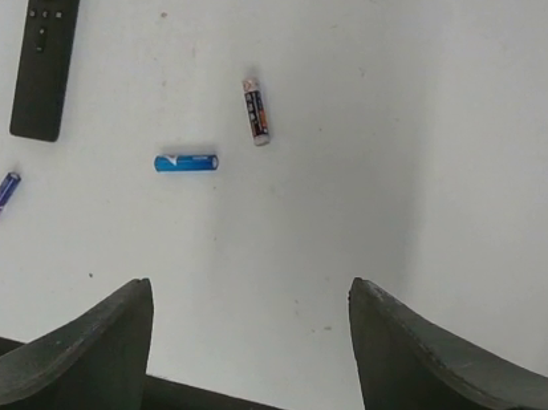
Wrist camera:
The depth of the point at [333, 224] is 31.2 centimetres.
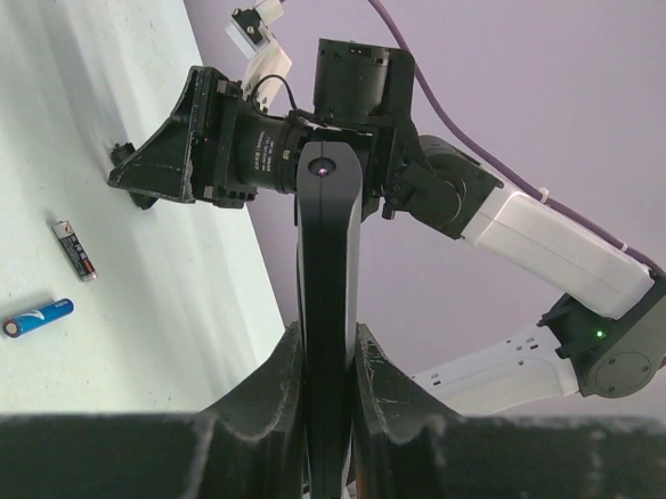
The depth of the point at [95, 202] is 34.3 centimetres.
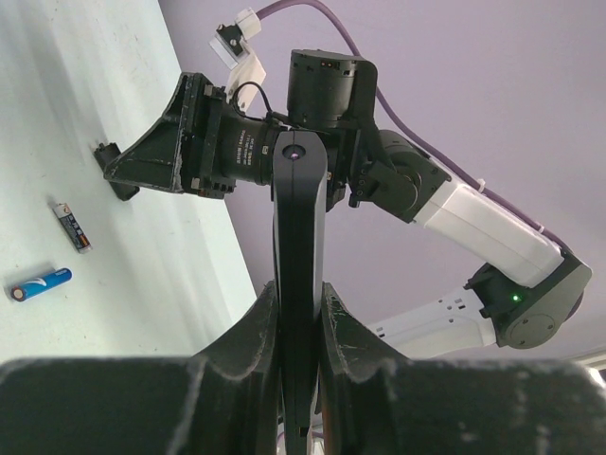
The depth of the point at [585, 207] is 74.1 centimetres.
